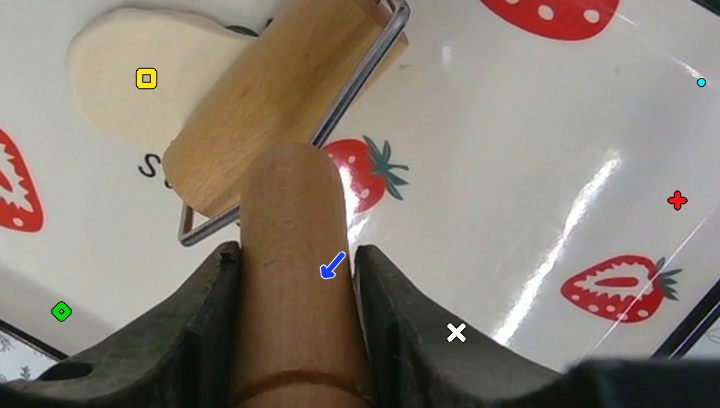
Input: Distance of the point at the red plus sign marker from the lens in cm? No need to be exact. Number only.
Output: 25
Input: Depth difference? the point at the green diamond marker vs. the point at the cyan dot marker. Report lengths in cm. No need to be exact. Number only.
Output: 5
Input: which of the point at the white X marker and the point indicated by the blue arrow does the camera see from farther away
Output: point indicated by the blue arrow
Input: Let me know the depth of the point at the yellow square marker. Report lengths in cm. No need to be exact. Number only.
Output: 24
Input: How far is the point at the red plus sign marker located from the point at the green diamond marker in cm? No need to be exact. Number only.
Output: 28
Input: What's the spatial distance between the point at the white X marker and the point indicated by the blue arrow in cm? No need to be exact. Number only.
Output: 4
